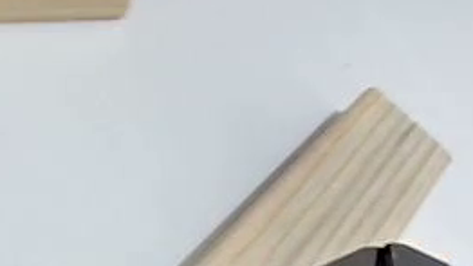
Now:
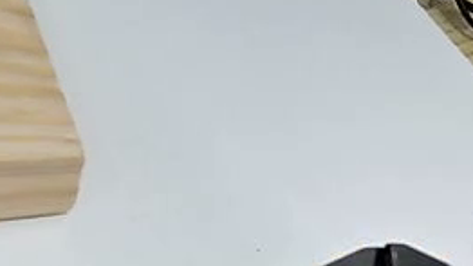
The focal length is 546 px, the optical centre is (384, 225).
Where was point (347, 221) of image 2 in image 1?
[436, 49]
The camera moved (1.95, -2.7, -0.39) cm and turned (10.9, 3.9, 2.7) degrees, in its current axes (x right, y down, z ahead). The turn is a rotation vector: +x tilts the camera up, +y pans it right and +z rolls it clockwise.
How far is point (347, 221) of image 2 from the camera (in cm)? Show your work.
In image 1: (436, 49)
Lens distortion: small
With the camera's turn undone = (436, 49) rotated by (-10.9, -3.9, -2.7) degrees = (392, 157)
Parallax in y = 157 - 221 = -64 px
Pixels from centre = 157 - 225 = -68 px
Depth = (focal length · move down - pixels from centre · move ahead) / parallax = (546 · (-2.7) - (-68) · (-0.39)) / (-64) = (-1474.2 - 26.52) / (-64) = -1500.72 / (-64) = 23.4 cm
